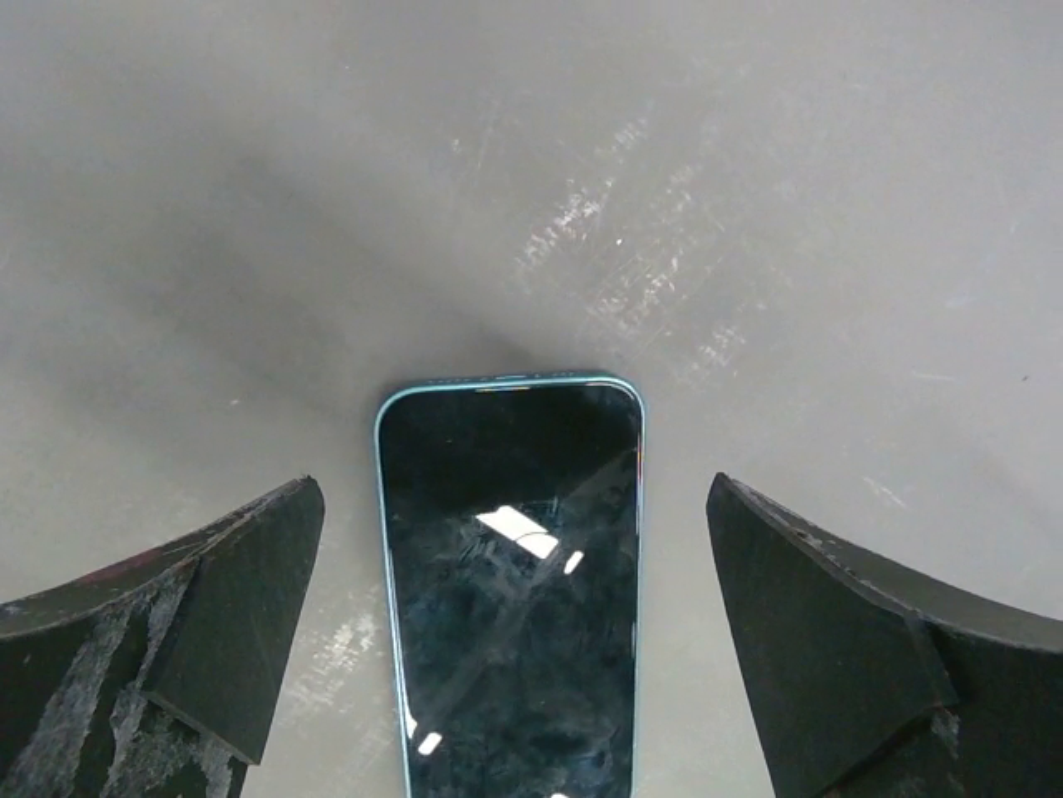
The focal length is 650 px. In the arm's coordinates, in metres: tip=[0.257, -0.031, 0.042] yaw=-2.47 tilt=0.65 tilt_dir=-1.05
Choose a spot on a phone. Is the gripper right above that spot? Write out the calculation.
Phone: pixel (510, 474)
Spot straight below the gripper: (505, 458)
Gap right in the picture ≈ 0.002 m
Gap up in the picture ≈ -0.004 m
Picture right, in the arm's axes = (cos(yaw), sin(yaw)) = (cos(-2.47), sin(-2.47)) = (-0.783, -0.622)
Picture up, in the arm's axes = (-sin(yaw), cos(yaw)) = (0.622, -0.783)
Move = gap right · picture right + gap up · picture up = 0.002 · (-0.783, -0.622) + (-0.004) · (0.622, -0.783) = (-0.004, 0.002) m
Goal = tip + move = (0.257, -0.031) + (-0.004, 0.002) = (0.253, -0.029) m
Distance to move = √((-0.004)² + 0.002²) = 0.004 m
Lined up (within 0.02 m)? 0.004 < 0.02, so yes
